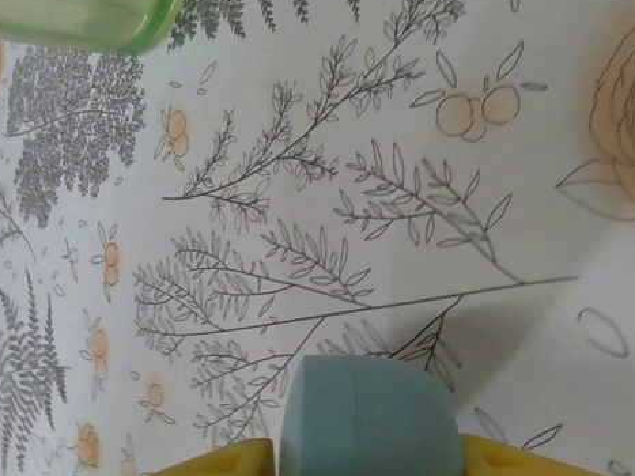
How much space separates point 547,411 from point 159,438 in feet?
0.455

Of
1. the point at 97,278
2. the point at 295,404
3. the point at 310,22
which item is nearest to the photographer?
the point at 295,404

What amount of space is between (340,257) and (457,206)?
0.114 feet

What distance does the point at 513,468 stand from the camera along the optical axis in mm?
75

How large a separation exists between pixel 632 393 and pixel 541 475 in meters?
0.032

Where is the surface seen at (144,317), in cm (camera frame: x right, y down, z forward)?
(-6.3, 2.9, 19.6)

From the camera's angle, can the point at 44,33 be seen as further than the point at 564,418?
Yes

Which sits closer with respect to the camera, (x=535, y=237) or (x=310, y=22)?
(x=535, y=237)

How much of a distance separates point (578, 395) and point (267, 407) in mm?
87

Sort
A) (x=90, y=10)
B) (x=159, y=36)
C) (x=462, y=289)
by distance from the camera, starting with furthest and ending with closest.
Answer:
(x=159, y=36) > (x=90, y=10) > (x=462, y=289)

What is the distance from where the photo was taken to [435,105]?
0.120m

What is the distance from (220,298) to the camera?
16.8 cm

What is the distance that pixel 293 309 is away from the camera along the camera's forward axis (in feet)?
0.482

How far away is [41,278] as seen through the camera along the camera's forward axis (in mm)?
256

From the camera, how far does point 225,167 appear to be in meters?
0.168

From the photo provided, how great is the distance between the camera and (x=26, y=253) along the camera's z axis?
0.881ft

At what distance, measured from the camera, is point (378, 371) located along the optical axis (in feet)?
0.300

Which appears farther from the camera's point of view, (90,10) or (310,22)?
(90,10)

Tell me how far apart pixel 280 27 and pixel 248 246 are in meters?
0.063

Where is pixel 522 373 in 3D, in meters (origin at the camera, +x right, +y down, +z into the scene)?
(0.042, 0.027, 0.104)

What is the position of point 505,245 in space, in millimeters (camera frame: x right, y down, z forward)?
(39, 2, 108)

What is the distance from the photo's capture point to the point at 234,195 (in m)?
0.165
